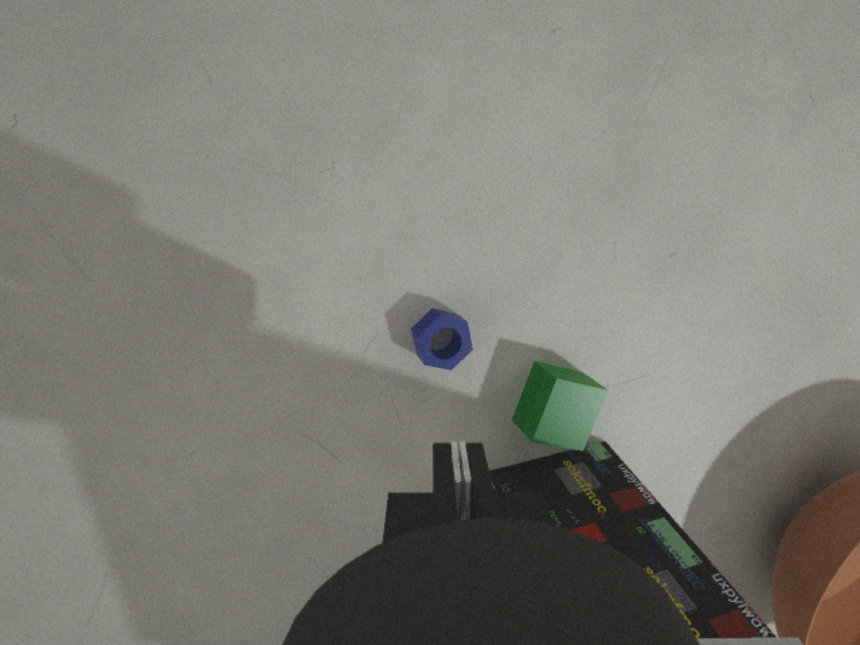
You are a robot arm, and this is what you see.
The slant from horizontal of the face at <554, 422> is 0°.
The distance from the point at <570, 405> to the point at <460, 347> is 0.050 metres.
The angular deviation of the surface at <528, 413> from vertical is 0°.
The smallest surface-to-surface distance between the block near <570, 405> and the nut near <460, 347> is 0.033 metres.
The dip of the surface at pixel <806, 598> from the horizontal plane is 82°.
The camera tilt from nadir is 24°.
